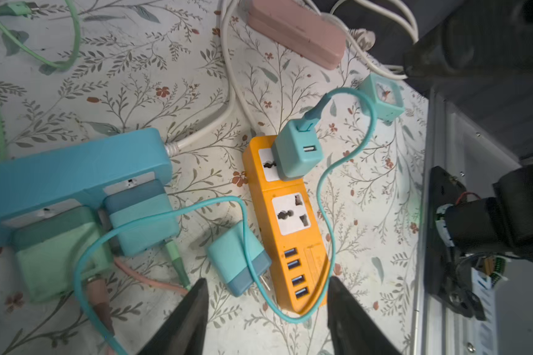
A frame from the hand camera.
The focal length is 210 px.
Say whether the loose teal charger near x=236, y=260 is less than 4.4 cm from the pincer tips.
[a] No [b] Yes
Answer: a
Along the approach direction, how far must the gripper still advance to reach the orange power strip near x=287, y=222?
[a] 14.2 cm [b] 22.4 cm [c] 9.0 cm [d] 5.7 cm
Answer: c
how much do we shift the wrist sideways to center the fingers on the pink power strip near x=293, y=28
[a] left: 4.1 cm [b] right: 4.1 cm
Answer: b
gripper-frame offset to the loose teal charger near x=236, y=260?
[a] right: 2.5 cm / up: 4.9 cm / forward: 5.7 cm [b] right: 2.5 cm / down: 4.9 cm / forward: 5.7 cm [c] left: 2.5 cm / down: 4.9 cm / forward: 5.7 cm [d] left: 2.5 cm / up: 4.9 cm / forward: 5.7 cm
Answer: c
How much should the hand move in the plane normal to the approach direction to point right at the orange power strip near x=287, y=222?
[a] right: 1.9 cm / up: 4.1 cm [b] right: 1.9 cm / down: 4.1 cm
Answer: b
